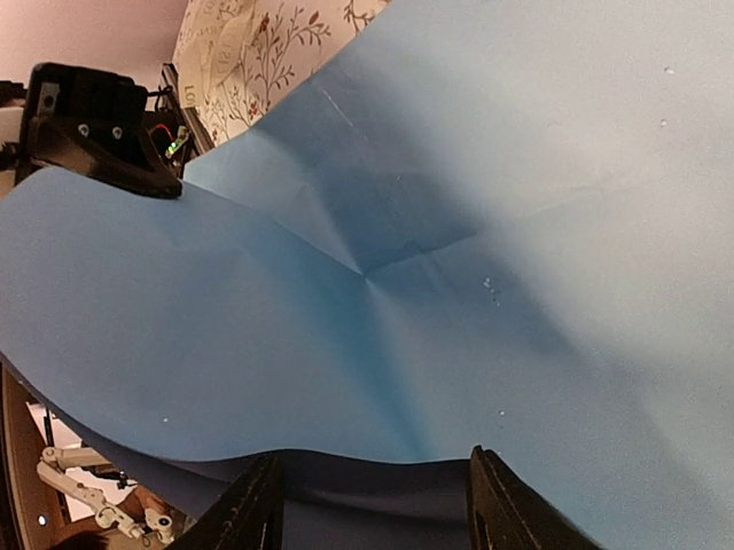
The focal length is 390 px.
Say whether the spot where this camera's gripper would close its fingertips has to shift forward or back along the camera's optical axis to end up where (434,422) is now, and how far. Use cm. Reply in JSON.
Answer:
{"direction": "forward", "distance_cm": 6.4}

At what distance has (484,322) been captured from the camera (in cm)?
14.4

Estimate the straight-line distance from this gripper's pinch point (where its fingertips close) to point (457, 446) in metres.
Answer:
0.073

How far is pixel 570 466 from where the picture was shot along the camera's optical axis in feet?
0.387

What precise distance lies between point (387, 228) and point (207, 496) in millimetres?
133

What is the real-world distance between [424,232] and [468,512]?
4.33 inches

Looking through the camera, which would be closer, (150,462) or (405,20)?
(150,462)

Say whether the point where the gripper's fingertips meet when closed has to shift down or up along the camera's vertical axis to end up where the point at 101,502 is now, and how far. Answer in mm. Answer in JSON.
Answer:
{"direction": "down", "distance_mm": 512}

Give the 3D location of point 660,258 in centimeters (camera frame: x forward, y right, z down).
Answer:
(9.4, 8.6, -0.4)

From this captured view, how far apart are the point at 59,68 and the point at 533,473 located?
0.930ft

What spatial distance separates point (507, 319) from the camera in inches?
5.39

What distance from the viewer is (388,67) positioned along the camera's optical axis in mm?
169

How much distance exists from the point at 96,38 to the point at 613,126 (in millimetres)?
730

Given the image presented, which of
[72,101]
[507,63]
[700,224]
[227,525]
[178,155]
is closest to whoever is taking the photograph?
[227,525]

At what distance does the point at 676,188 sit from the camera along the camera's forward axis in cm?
8.8

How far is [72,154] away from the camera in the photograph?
0.129m

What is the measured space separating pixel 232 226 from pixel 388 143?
0.080 m

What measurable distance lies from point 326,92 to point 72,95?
0.142 metres

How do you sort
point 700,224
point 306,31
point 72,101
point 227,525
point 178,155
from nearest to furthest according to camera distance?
point 227,525 → point 700,224 → point 72,101 → point 306,31 → point 178,155

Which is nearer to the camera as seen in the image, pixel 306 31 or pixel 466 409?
pixel 466 409

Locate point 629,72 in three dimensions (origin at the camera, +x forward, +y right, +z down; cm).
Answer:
(9.2, 8.1, -6.2)

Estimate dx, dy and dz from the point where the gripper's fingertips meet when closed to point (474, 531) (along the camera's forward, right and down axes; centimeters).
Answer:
(-0.7, 2.7, 1.6)

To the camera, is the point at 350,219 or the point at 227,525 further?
the point at 350,219

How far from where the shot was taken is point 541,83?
0.379 feet

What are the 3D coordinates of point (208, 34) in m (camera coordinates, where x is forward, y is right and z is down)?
(0.319, -0.161, -0.239)

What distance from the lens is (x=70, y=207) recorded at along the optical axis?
10.2 cm

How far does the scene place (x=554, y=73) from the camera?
0.365ft
